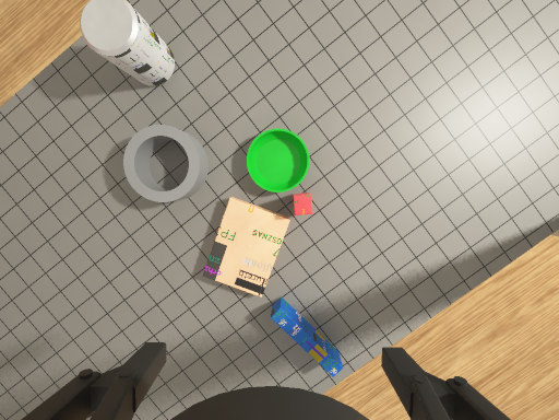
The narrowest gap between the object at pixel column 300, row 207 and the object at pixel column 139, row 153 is 13.3 centimetres.
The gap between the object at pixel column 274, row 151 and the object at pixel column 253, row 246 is 2.9 centimetres.
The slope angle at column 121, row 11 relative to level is 1 degree.
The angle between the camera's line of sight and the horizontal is 84 degrees.
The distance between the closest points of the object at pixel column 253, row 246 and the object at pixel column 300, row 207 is 1.1 centimetres.
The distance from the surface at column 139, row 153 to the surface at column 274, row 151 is 19.1 centimetres.
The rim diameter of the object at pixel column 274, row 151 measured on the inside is 8.4 centimetres.
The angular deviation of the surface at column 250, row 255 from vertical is 90 degrees.
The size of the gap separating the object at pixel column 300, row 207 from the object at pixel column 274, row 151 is 0.8 centimetres.
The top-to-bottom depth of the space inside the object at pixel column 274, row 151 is 2.1 centimetres.
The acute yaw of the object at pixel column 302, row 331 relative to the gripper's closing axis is 43 degrees.
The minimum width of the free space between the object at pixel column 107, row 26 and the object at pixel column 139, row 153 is 6.5 centimetres.
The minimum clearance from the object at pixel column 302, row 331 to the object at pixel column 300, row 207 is 13.5 centimetres.
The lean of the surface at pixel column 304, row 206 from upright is 90 degrees.
